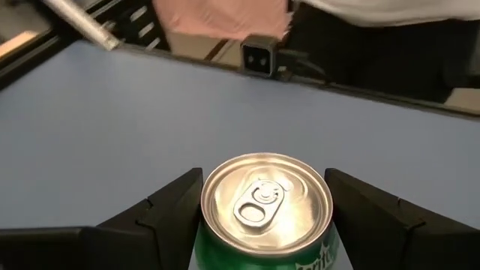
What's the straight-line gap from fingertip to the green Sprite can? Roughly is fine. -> 3 centimetres
